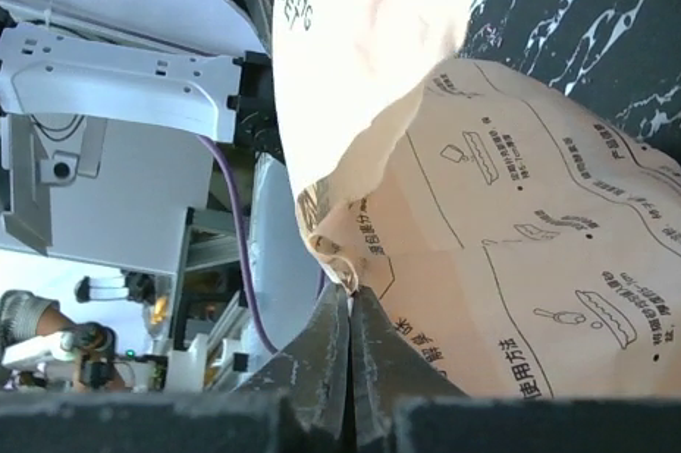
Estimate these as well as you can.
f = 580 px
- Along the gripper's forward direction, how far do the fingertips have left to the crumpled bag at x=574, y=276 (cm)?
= 1.1
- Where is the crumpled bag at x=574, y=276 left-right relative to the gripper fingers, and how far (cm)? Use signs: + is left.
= -6.2
